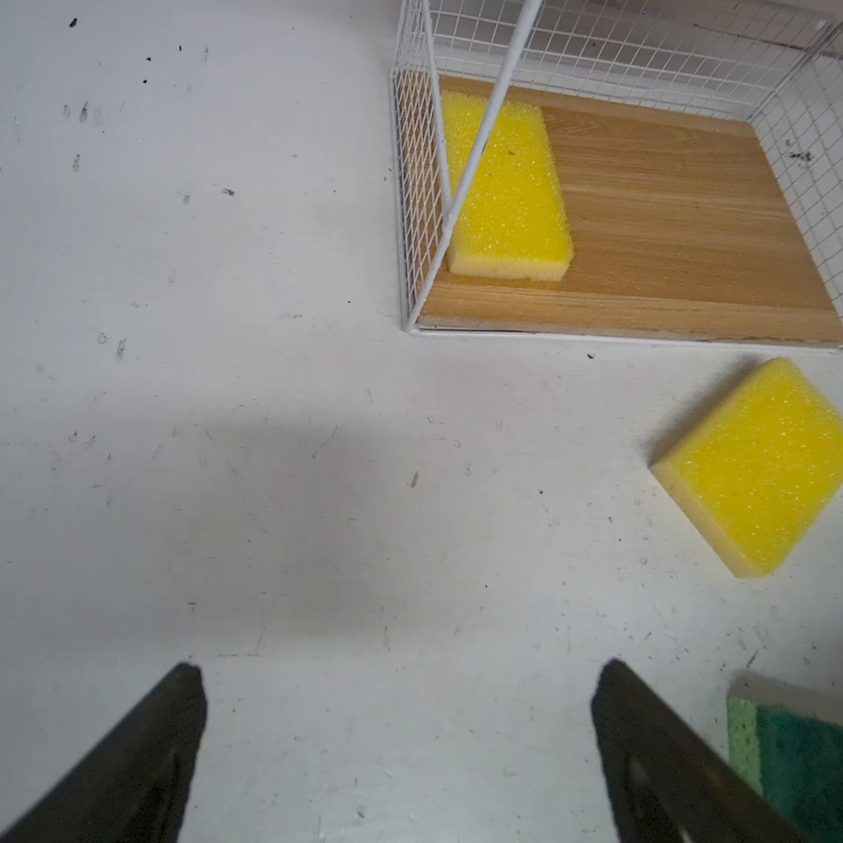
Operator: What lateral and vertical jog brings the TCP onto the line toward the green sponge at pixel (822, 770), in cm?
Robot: 19 cm right; 13 cm down
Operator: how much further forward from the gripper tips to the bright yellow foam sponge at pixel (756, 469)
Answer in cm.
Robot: 15 cm
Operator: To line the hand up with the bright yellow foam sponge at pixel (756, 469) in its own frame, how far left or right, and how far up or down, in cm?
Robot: 20 cm right; 5 cm down
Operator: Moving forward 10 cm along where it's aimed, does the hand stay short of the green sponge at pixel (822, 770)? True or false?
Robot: false
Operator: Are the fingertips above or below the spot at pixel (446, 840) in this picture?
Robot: above
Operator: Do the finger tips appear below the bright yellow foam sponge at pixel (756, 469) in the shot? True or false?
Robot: true
